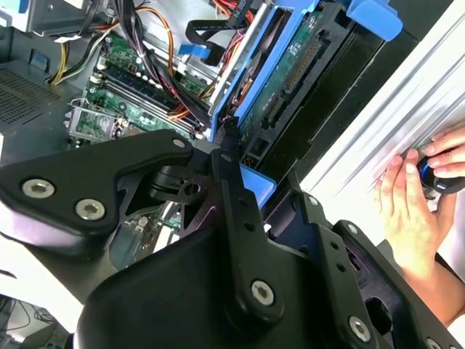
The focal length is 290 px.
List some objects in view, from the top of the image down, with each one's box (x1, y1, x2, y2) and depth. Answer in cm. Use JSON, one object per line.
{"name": "blue plastic bracket", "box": [347, 0, 403, 41], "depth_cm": 9.8}
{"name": "black cable bundle", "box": [113, 0, 211, 127], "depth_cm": 27.6}
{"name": "green motherboard", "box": [240, 12, 320, 140], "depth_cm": 11.9}
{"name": "green motherboard", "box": [86, 84, 191, 139], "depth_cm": 40.1}
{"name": "blue plastic bracket", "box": [240, 164, 277, 209], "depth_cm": 12.5}

